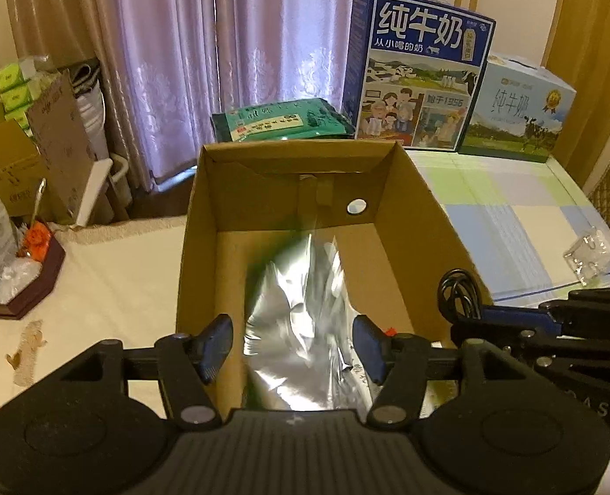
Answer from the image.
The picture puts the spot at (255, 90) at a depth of 134.1 centimetres.
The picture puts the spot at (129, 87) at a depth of 117.6 centimetres.
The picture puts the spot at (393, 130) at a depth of 53.1 centimetres.
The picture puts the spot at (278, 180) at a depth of 35.1 centimetres.
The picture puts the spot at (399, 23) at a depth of 38.1 centimetres.
